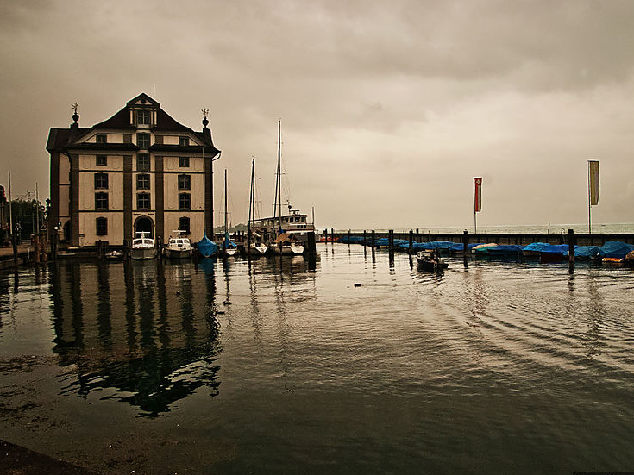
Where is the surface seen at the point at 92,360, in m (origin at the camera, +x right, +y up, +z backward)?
(-5.28, -2.91, -11.32)

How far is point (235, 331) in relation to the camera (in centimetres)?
1445

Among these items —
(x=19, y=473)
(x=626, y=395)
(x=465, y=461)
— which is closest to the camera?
(x=19, y=473)

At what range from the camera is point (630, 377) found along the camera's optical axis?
9174 millimetres

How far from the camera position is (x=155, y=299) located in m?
21.7

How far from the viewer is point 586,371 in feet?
31.7

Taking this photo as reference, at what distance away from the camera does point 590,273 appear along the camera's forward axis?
107ft

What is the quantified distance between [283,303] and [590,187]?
125 feet

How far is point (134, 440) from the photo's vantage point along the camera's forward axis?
23.0ft

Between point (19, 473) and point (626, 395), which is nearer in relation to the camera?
point (19, 473)

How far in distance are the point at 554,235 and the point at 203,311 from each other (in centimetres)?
6587

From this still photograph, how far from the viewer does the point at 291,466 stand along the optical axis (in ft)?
20.2

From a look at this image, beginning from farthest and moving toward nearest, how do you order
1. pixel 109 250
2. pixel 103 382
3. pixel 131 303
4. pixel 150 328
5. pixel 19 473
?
pixel 109 250
pixel 131 303
pixel 150 328
pixel 103 382
pixel 19 473

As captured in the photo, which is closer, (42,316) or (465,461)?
(465,461)

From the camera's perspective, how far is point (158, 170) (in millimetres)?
58980

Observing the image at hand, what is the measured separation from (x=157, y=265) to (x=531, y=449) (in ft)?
137

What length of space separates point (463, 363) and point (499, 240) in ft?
240

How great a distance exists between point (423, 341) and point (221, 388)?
19.3 ft

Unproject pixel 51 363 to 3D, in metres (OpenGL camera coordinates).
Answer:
(-6.18, -2.94, -11.22)

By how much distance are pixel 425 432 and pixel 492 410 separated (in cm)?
146

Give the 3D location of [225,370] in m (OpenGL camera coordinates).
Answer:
(-2.00, -2.91, -10.38)

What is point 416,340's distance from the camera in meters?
12.8

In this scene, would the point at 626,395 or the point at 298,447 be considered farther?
the point at 626,395
